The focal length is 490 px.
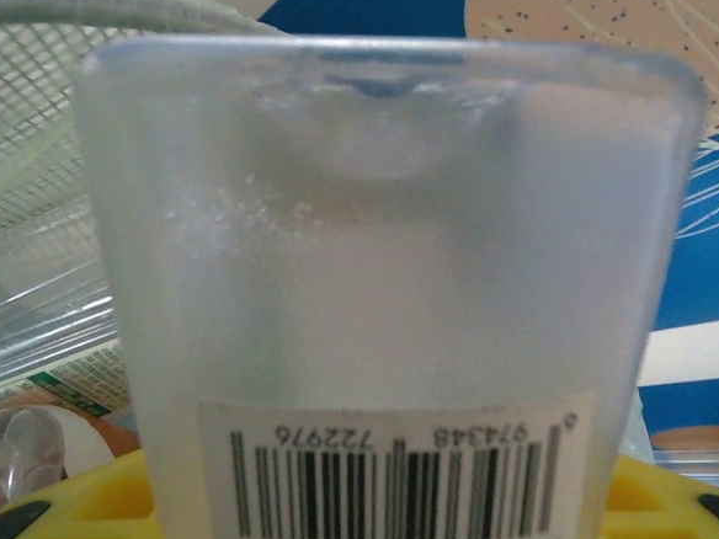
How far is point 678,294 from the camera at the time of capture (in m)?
0.39

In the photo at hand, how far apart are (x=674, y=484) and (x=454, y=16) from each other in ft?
0.74

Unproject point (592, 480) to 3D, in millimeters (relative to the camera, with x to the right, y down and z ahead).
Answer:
(28, 25, 58)

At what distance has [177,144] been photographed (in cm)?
4.7

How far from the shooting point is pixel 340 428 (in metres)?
0.05

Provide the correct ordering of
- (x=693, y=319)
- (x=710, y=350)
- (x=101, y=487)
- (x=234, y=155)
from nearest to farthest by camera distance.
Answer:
(x=234, y=155)
(x=101, y=487)
(x=693, y=319)
(x=710, y=350)

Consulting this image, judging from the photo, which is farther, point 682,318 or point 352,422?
point 682,318

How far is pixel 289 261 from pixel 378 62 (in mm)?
21

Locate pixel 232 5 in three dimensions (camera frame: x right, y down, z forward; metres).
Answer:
(-0.066, -0.136, 0.247)

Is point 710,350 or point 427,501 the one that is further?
point 710,350

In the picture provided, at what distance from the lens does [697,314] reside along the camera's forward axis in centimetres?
40.8

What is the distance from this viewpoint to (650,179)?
50mm

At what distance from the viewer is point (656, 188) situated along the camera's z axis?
50 mm

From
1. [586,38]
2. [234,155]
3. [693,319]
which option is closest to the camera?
[234,155]

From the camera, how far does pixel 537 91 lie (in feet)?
0.15

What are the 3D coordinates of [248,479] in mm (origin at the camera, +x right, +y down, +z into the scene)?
(-12, 23, 52)

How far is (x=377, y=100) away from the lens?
0.05 meters

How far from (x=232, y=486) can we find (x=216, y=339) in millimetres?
17

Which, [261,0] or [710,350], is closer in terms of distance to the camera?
[261,0]

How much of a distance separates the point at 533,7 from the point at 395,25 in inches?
2.59

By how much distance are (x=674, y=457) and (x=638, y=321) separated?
2.728 feet

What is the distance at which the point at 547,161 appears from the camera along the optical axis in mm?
47

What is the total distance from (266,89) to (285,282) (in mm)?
19
